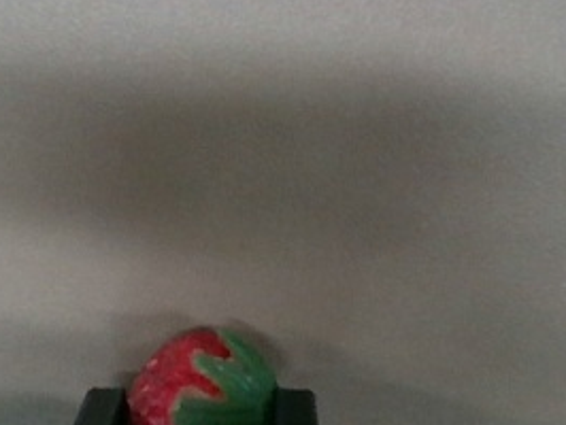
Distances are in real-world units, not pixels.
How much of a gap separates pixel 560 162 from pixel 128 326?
0.090 metres

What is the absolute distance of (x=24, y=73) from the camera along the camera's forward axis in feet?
0.484

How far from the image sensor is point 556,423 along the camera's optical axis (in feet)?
0.591

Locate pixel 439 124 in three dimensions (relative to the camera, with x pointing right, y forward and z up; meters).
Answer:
(0.030, 0.158, 0.017)

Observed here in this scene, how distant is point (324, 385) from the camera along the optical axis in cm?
17.2

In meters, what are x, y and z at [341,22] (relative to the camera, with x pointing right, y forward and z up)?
(0.011, 0.150, 0.035)

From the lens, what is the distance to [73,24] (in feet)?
0.477

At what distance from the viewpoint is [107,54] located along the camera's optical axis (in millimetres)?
148

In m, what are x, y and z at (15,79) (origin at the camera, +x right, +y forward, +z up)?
(-0.049, 0.148, 0.024)

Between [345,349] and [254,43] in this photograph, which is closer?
[254,43]

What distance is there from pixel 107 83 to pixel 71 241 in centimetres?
3.1

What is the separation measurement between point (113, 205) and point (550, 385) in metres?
0.097

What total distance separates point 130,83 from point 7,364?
6.2 centimetres

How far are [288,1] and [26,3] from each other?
0.047 m

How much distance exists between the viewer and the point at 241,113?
153mm

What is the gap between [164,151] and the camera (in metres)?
0.154

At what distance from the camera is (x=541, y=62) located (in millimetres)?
156

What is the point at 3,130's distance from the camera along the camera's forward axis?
5.91 inches
